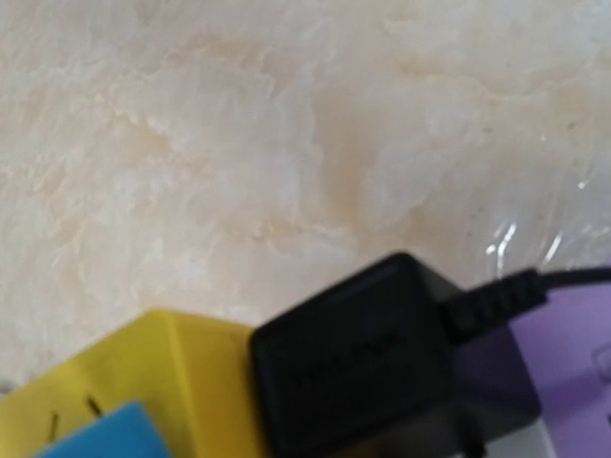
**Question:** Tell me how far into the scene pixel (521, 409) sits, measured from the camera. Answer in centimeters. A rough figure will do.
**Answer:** 11 centimeters.

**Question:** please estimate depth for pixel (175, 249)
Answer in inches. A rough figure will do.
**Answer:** 10 inches.

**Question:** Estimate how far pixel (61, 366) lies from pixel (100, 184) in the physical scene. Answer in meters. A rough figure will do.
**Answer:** 0.19 meters.

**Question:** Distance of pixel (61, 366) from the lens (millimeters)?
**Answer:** 115 millimeters.

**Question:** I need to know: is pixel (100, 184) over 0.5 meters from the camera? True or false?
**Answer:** False.

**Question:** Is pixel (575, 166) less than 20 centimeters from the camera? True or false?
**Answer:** True.

